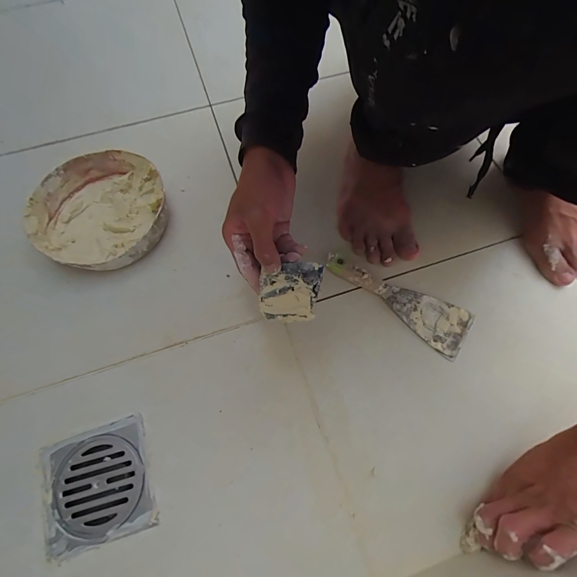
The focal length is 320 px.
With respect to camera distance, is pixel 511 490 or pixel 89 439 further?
pixel 89 439

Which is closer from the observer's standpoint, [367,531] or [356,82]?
[367,531]

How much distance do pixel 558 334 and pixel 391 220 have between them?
0.260 metres

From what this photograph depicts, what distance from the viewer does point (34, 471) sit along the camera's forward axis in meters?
0.361

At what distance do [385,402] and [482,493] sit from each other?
0.134 m

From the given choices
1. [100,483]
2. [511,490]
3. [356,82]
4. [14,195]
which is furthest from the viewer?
[14,195]

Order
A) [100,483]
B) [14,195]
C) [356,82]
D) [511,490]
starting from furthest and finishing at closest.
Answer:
[14,195] > [356,82] > [100,483] > [511,490]

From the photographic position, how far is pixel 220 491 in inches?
14.09

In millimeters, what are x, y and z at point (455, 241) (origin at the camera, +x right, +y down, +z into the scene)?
(254, -72, 493)

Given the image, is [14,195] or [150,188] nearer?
[150,188]

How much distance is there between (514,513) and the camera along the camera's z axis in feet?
0.951

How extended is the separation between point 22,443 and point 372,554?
0.402 meters

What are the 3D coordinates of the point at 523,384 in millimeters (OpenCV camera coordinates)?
(286, 116, 394)

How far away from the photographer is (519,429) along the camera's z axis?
1.226ft

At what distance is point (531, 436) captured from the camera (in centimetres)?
37.1

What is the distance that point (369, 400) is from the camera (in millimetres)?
390

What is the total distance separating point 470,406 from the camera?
386 millimetres

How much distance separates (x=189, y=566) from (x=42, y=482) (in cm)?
18.7

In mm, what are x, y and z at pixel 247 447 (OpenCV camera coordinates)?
(-47, 182, 372)

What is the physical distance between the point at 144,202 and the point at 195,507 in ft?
1.308

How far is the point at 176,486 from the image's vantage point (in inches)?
14.15

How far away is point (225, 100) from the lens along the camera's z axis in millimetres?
589

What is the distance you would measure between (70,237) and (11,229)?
322 mm
